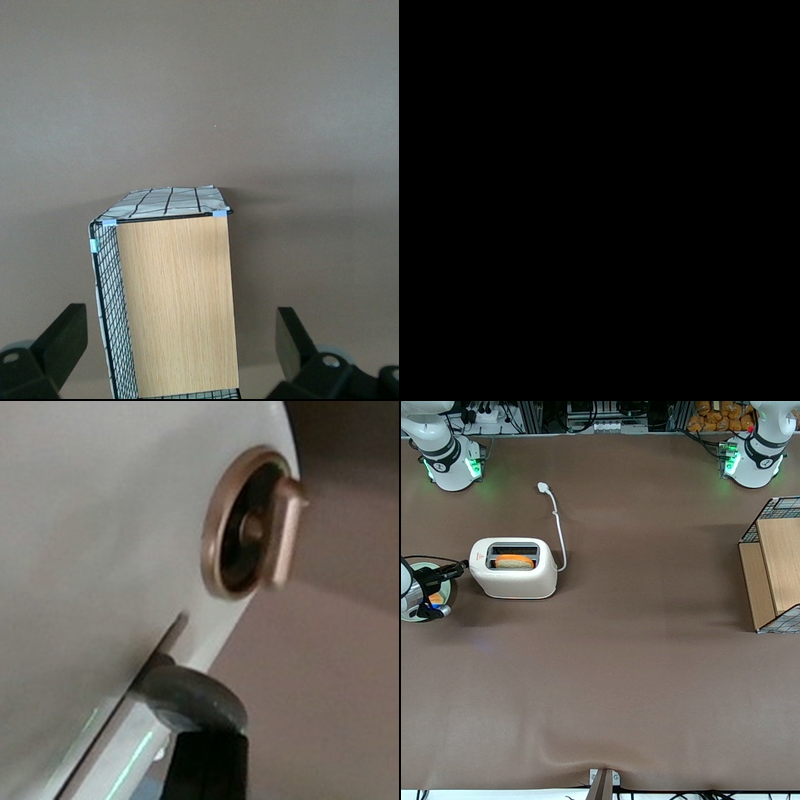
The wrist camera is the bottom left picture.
[request] Can you tell if point column 230, row 514 is closer to the camera than point column 67, row 646?
[reply] No
[request] How far is the lever near column 282, row 538 from me, looking through this camera? Round it. Reply in plain English.
[reply] The lever near column 282, row 538 has a depth from the camera of 18 centimetres.
[request] What's the spatial distance between point column 7, row 487 and point column 230, row 514? Round it. Reply in plain English.
[reply] Measured point to point, point column 7, row 487 and point column 230, row 514 are 6 centimetres apart.
[request] Could you estimate how far point column 59, row 542 is from the camera? Round it. Reply in plain English.
[reply] As far as I can tell, point column 59, row 542 is 14 centimetres from the camera.
[request] What distance is point column 37, row 577 from the camera at? Round it. Reply in plain English.
[reply] The camera's distance to point column 37, row 577 comes out to 14 centimetres.
[request] Where along the depth axis is point column 289, row 507, counting from the camera? Round it. Reply in plain English.
[reply] In camera coordinates, point column 289, row 507 has a depth of 18 centimetres.
